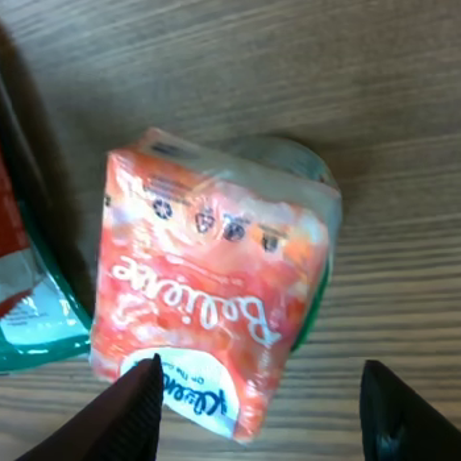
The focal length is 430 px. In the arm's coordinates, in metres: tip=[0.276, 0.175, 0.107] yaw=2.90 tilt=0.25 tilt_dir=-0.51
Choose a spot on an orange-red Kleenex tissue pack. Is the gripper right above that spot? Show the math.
Orange-red Kleenex tissue pack: at (206, 277)
Going straight down, the gripper lands at: (269, 352)
Offset right in the picture ≈ -0.015 m
Offset up in the picture ≈ 0.019 m
Picture right, in the arm's axes = (cos(yaw), sin(yaw)) = (cos(2.90), sin(2.90)) = (-0.971, 0.239)
Picture up, in the arm's axes = (-sin(yaw), cos(yaw)) = (-0.239, -0.971)
Move = offset right · picture right + offset up · picture up = -0.015 · (-0.971, 0.239) + 0.019 · (-0.239, -0.971) = (0.010, -0.022) m
Goal = tip + move = (0.276, 0.175) + (0.010, -0.022) = (0.286, 0.153) m
Distance to move = √(0.010² + (-0.022)²) = 0.024 m
Lined up (within 0.02 m)? 0.024 ≥ 0.02, so no
